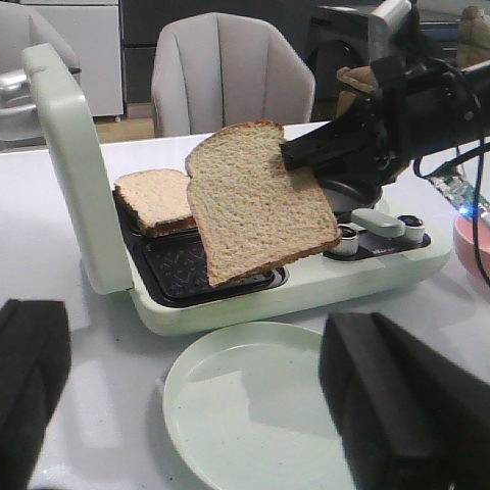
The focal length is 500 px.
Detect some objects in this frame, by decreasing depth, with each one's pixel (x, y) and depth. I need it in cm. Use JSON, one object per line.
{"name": "beige chair", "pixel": [212, 71], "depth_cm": 144.1}
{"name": "white breakfast machine", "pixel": [164, 278], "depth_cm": 47.3}
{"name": "white plate", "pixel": [245, 407], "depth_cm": 40.5}

